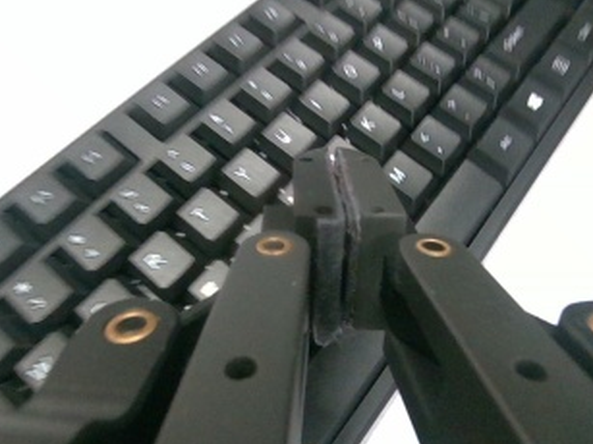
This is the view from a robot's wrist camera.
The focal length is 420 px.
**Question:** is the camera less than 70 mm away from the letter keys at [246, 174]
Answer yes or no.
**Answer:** No

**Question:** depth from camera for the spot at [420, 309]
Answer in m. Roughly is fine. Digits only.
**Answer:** 0.07

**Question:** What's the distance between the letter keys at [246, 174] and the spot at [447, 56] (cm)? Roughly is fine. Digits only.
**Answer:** 9

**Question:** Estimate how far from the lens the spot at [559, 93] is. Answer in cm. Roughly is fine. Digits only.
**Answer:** 16

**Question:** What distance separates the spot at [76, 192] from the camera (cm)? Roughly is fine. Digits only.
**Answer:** 13

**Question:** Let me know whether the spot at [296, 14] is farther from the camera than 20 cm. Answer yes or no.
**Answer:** No

